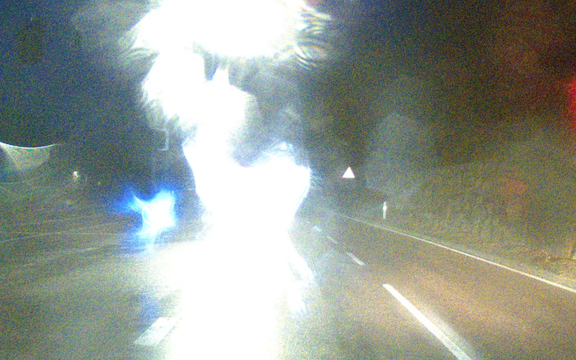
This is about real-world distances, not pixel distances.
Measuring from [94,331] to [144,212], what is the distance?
13.3 metres

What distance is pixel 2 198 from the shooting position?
4072 cm

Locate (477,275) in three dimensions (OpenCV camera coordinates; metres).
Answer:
(3.64, 1.74, 12.24)

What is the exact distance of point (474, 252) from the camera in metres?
16.8

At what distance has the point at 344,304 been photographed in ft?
29.4

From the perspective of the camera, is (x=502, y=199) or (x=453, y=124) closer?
(x=502, y=199)

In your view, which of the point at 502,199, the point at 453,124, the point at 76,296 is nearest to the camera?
the point at 76,296

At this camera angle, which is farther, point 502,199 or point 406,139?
point 406,139

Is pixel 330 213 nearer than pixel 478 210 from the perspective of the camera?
No

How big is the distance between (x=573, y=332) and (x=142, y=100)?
15.5 meters

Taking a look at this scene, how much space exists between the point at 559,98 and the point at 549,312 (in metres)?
16.7

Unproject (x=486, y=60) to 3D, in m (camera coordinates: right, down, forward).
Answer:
(9.29, -5.33, 30.05)

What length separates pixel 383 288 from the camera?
10.3m

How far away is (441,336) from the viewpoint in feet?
23.7

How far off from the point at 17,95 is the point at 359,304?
123ft

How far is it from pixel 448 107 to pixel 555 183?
2230 centimetres

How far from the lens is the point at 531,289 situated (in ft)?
33.5

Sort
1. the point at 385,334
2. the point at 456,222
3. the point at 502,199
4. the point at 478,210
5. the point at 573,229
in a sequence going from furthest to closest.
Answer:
the point at 456,222
the point at 478,210
the point at 502,199
the point at 573,229
the point at 385,334

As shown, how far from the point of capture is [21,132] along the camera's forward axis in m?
41.5

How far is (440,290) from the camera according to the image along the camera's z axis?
10192 millimetres

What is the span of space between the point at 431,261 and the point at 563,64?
59.3 ft

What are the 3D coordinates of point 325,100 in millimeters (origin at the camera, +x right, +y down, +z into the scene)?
(2678, -5425, 46497)

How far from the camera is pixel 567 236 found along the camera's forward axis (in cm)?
1396
